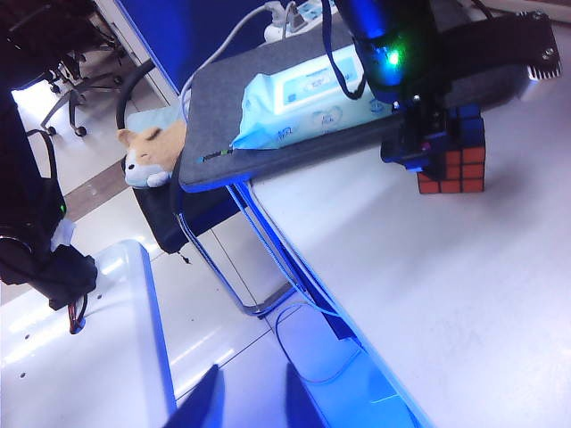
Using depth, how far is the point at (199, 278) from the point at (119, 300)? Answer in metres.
1.133
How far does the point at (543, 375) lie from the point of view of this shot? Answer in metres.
0.274
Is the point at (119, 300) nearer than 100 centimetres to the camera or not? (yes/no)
yes
